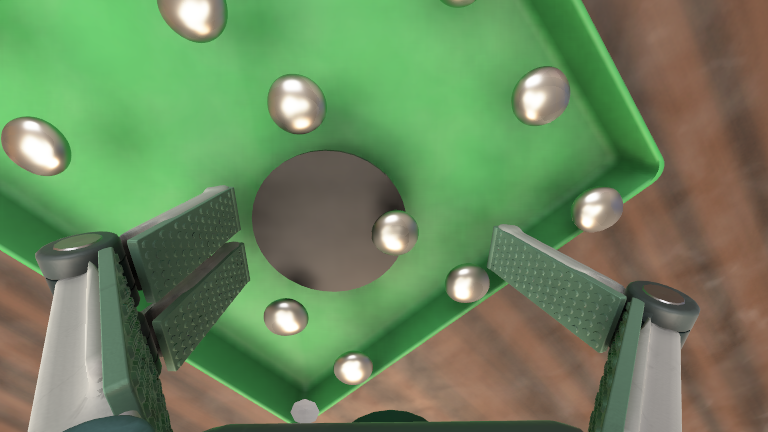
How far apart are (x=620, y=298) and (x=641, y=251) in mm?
159

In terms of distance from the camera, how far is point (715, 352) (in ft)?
0.868

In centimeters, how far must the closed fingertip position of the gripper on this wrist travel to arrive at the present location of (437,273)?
6.6

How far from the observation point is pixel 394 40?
159 mm

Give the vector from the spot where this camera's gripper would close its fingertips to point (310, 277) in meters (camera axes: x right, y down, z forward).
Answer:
(-0.042, 0.026, 0.011)

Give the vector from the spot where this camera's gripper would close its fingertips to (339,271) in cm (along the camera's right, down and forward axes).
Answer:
(-2.3, 2.2, 1.0)

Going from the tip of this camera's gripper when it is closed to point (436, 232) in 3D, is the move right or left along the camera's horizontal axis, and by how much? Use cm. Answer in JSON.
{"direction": "right", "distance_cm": 4.0}

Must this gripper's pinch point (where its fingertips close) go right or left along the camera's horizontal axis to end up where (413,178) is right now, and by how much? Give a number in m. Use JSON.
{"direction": "right", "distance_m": 0.023}

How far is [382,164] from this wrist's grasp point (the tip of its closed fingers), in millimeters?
46

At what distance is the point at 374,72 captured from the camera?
0.164m

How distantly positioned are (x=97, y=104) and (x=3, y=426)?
0.320 metres

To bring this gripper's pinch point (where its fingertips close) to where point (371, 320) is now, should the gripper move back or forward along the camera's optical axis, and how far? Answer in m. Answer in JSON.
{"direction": "forward", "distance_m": 0.054}

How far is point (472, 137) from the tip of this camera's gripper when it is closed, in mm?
84

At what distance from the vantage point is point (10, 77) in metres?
0.158

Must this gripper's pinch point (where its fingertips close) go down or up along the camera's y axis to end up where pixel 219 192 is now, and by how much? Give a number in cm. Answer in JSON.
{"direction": "up", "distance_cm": 2.5}

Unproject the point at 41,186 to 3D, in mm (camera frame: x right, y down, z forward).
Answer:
(-209, -18, 180)

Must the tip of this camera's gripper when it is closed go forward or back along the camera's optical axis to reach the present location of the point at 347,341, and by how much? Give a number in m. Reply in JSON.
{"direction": "forward", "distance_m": 0.061}

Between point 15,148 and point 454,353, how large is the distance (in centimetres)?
29.1

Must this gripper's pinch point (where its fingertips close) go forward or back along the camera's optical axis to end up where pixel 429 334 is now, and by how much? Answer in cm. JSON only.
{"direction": "forward", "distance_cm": 2.3}

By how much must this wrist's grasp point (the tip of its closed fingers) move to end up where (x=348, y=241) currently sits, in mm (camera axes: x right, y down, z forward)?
(-17, 2, 2)
